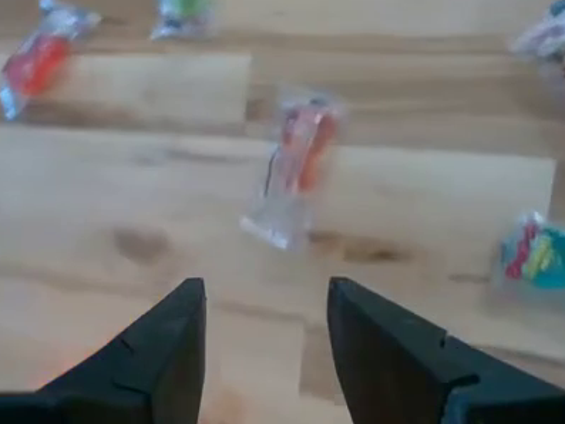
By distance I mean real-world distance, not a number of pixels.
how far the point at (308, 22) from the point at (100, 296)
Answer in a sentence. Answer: It comes to 19.4 centimeters.
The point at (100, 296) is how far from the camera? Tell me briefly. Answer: Somewhere near 26.8 centimeters.
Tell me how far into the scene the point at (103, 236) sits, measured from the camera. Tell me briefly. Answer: 26.5 centimeters, roughly.
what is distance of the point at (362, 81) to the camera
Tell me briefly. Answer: Around 23.0 centimeters.
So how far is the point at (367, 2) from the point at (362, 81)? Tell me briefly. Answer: Around 3.8 centimeters, point to point.
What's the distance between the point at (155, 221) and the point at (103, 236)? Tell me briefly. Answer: roughly 3.7 centimeters
